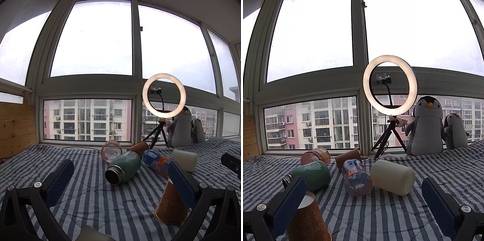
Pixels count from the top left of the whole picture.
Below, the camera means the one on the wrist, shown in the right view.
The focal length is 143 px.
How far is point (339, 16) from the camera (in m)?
0.636
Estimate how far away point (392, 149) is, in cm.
73.5
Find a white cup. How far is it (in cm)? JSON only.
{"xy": [392, 180], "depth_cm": 31.3}
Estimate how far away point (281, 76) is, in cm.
71.6
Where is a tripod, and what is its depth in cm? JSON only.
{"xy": [388, 131], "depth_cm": 62.2}
